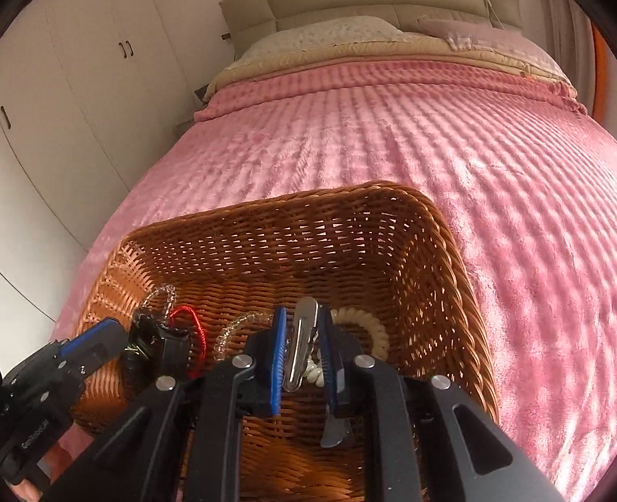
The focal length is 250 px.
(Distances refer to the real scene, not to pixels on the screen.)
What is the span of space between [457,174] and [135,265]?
0.375m

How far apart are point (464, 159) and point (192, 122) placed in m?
1.580

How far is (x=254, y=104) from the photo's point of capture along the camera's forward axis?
0.650 m

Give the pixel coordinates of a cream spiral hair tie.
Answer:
[371, 329]

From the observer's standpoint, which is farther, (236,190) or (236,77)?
(236,77)

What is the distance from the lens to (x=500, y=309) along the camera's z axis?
14.3cm

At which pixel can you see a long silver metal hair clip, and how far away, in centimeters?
(302, 344), 13.1 centimeters

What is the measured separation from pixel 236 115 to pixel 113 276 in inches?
23.54

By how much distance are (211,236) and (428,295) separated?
0.545 feet

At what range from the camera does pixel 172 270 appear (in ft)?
0.725

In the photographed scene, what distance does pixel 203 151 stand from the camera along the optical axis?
18.70 inches

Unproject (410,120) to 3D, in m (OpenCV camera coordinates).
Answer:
(0.181, -0.231, 0.371)

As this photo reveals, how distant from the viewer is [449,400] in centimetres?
5.7

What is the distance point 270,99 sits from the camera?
2.106 ft

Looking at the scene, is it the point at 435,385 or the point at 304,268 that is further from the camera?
the point at 304,268

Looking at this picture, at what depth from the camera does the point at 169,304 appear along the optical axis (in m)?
0.201

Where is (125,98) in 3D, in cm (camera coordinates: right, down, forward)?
(-100.9, -85.9, 90.5)

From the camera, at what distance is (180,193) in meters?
0.367

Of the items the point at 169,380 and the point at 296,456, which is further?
the point at 296,456

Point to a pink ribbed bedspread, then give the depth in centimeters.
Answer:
(425, 133), 32.7 centimeters
